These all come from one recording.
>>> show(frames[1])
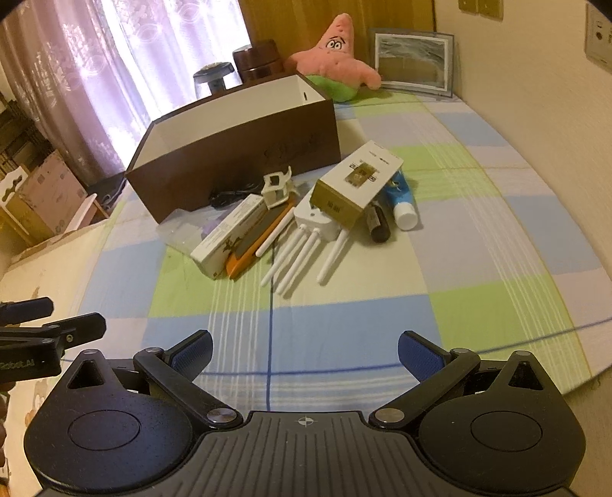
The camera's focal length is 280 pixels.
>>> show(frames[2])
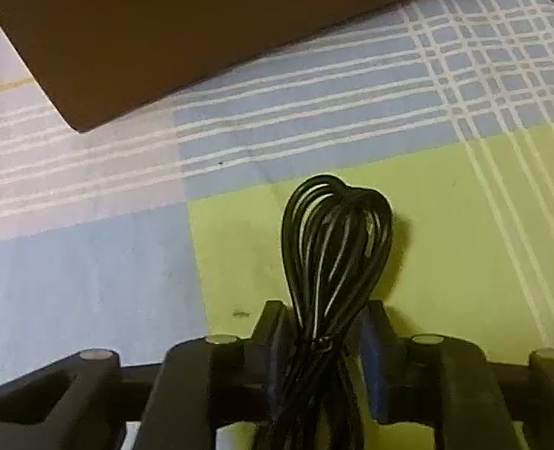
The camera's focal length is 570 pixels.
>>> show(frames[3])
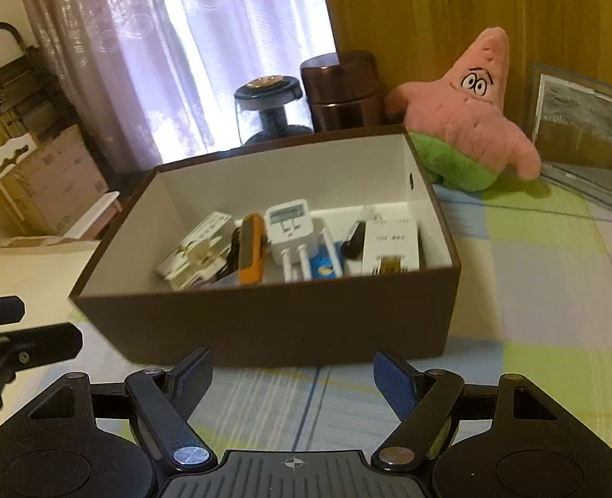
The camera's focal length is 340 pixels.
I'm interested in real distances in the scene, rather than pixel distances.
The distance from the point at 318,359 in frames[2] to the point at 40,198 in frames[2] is 124 mm.
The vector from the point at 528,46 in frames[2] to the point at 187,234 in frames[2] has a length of 155 mm.
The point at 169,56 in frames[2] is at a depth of 200 mm.
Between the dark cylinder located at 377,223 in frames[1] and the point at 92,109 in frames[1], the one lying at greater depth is the point at 92,109 in frames[1].
